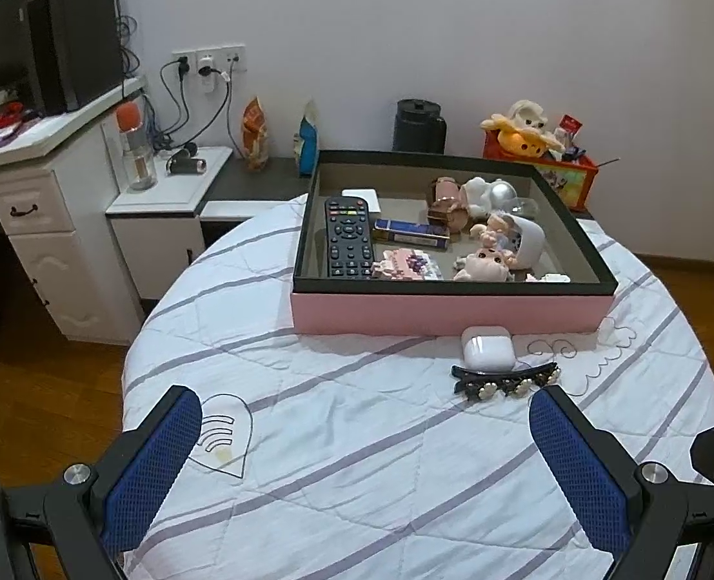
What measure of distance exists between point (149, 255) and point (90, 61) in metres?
0.61

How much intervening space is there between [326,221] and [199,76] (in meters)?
1.01

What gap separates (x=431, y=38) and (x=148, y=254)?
1058mm

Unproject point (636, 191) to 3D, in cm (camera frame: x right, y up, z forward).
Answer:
(114.5, 39.1, 129.6)

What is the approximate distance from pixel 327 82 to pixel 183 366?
1.06 m

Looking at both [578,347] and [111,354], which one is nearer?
[578,347]

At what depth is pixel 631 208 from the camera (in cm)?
135.2

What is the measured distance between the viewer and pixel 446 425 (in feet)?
0.87

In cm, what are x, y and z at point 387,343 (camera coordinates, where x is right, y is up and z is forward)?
(2.5, -4.3, 31.8)

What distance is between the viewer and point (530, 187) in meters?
0.47

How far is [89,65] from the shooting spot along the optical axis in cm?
78.5

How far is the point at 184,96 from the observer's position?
1.10 metres

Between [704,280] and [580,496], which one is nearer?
[580,496]

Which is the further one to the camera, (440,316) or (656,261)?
(656,261)

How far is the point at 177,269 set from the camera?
1109mm

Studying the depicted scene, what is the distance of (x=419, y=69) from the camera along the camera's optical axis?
1060mm

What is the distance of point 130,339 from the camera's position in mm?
1156

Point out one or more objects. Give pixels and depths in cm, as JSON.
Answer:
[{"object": "blue flat box", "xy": [411, 232], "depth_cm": 40.1}, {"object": "white earbud case", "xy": [486, 348], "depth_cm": 29.7}, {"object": "white striped quilted cover", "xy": [372, 470], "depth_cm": 23.9}, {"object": "black remote", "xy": [349, 238], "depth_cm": 37.0}]
